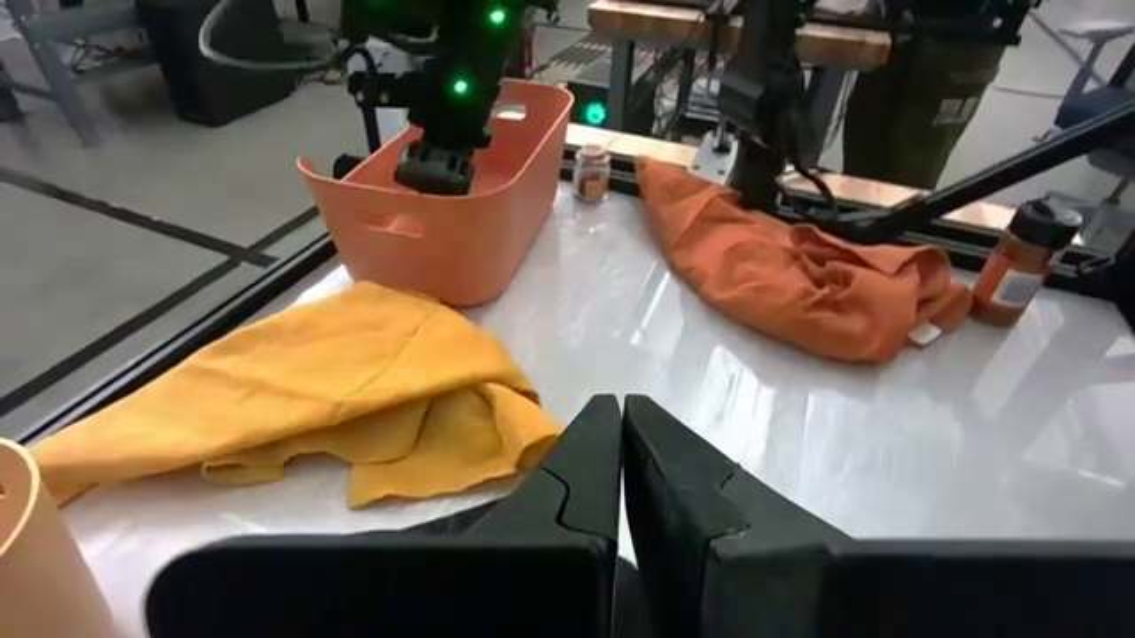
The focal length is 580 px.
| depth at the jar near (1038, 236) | 48 centimetres |
